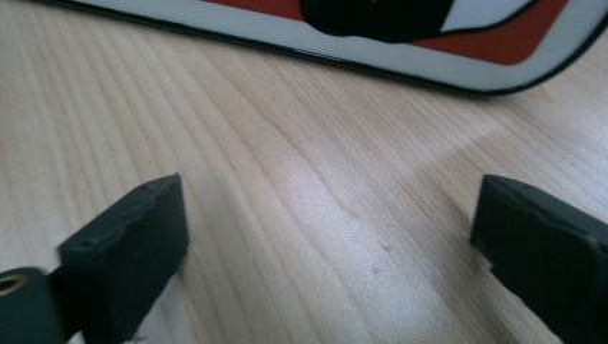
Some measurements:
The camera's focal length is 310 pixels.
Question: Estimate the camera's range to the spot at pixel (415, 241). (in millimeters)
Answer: 97 millimeters

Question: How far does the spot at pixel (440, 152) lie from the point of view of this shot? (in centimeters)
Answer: 11.1 centimeters

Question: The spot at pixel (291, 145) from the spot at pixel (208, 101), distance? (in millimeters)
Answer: 39 millimeters

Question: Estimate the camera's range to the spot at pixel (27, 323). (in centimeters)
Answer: 4.6 centimeters

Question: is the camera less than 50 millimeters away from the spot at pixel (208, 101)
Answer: No

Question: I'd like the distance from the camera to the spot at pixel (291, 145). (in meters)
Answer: 0.113 meters

